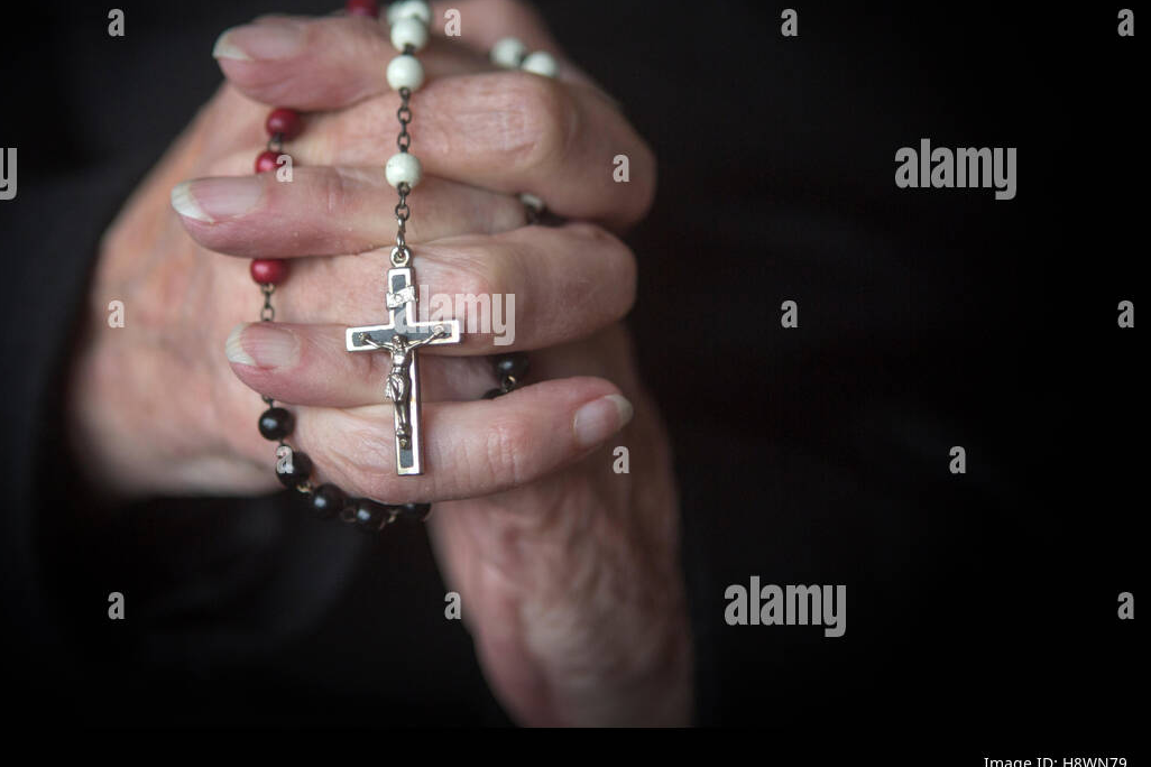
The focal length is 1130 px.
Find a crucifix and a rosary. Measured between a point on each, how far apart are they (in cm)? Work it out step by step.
Crucifix: pixel (402, 360), depth ≈ 22.7 cm
Rosary: pixel (396, 293), depth ≈ 22.9 cm
Gap across the image ≈ 1.4 cm
Depth gap = 22.9 - 22.7 = 0.2 cm
Straight-line distance = √(gap across the image² + depth gap²) = √(1.4² + 0.2²) = 1.4 cm
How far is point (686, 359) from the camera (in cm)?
31.1
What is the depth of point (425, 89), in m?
0.245
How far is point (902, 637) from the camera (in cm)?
30.0
